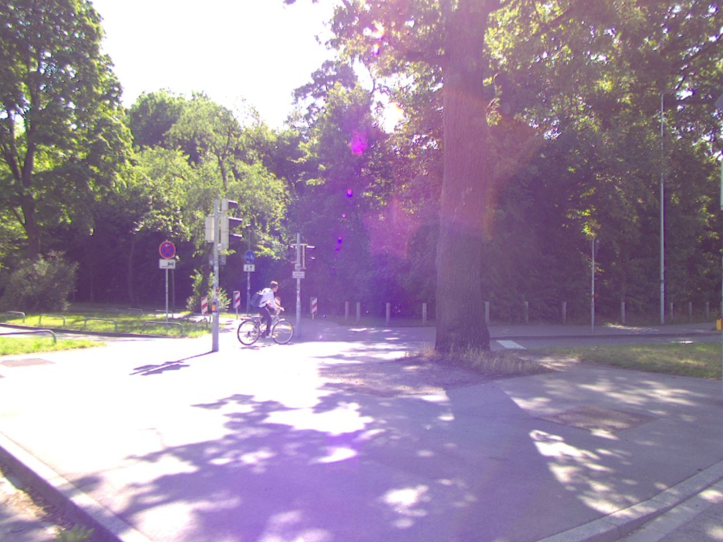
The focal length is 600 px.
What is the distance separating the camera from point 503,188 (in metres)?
23.7

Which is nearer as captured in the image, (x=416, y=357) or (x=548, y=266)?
(x=416, y=357)

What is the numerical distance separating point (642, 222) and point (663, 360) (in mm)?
17310

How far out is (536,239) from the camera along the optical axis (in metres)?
26.0

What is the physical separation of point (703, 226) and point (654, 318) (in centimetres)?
714

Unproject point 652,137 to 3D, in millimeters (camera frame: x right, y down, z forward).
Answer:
(10287, -4525, 21973)

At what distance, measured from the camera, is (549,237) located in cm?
2645

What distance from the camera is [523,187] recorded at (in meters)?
23.3

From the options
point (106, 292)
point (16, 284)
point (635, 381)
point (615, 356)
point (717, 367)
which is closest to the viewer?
point (635, 381)

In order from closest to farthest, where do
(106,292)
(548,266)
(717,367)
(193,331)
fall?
(717,367), (193,331), (548,266), (106,292)

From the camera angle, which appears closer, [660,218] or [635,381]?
[635,381]

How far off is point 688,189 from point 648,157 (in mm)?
9094

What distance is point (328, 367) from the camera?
414 inches

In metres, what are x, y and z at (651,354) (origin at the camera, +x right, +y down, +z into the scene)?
(5.62, 1.57, 11.95)

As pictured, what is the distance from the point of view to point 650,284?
28648 millimetres

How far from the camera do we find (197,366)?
1050cm

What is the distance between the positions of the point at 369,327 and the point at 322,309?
39.7 feet

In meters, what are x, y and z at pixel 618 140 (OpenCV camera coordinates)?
(8.70, -4.24, 20.95)

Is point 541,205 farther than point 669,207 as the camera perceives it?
No

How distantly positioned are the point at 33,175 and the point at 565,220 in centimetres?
2865

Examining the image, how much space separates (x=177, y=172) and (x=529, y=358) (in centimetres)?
2502

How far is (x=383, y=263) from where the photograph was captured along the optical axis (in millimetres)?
29463

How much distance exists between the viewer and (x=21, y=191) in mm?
30080
